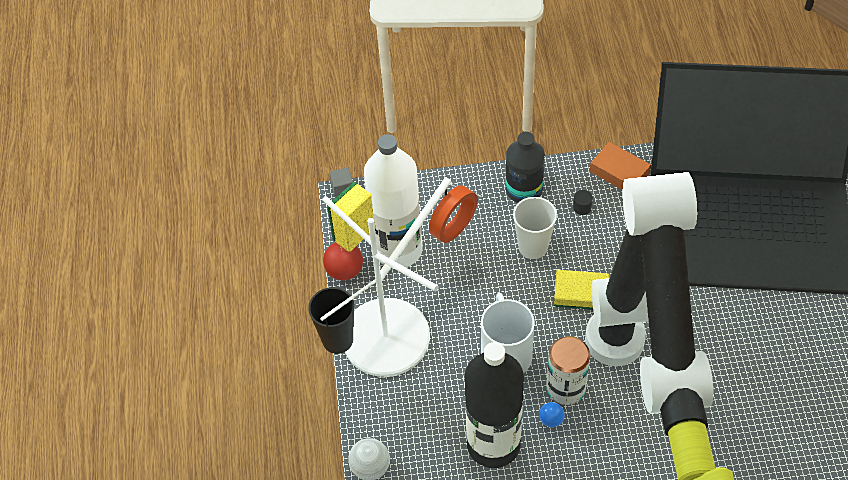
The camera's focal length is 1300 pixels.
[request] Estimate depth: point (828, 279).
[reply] 2.26 meters
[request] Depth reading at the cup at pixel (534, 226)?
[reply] 2.32 meters
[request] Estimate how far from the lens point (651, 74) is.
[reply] 3.74 meters
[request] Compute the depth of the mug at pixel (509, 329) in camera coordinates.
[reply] 2.22 meters
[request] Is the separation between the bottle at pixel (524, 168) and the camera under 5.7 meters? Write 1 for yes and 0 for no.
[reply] 1
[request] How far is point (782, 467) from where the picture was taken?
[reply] 2.08 meters
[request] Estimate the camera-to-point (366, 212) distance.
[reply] 2.04 meters
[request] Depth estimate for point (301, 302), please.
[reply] 3.36 meters
